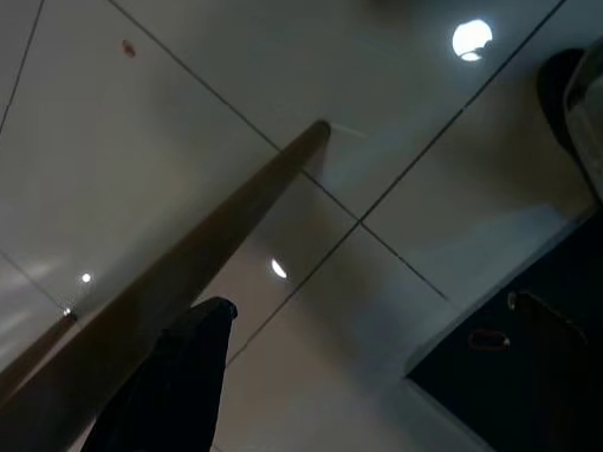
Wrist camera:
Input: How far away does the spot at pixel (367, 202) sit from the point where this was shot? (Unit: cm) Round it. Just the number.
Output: 68
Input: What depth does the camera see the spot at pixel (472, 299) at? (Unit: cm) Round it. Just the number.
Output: 68
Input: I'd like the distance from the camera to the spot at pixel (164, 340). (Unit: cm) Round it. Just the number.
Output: 9
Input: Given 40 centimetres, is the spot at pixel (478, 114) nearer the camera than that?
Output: No.
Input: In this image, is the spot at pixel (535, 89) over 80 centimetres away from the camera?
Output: No.
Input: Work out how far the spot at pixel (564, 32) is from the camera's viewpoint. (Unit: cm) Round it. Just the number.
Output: 52
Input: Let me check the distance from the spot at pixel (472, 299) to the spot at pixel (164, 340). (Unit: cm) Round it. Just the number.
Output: 65
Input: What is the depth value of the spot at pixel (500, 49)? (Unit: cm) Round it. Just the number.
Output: 55
